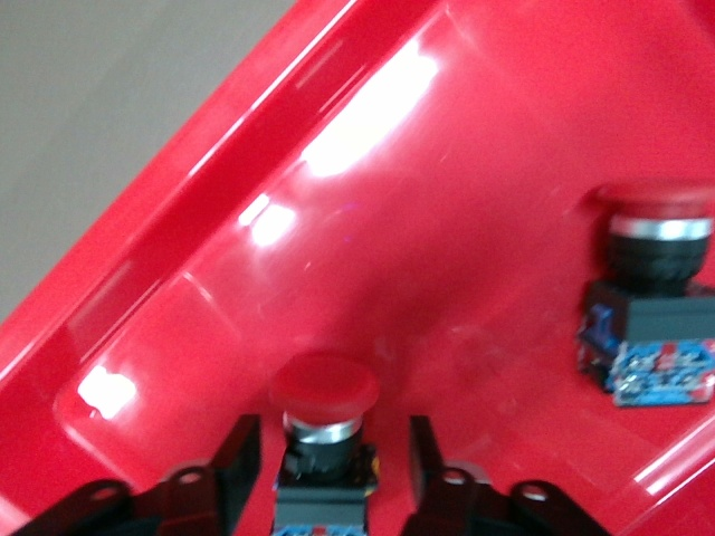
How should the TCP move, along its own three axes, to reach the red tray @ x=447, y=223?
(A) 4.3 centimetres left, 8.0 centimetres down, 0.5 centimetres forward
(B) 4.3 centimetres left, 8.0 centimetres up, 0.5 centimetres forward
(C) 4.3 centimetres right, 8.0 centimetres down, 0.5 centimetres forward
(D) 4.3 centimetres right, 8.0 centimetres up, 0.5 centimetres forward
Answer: (D) 4.3 centimetres right, 8.0 centimetres up, 0.5 centimetres forward
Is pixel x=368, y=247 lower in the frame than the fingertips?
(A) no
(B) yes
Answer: (A) no
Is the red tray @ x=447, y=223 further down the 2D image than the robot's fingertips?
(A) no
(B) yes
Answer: (A) no
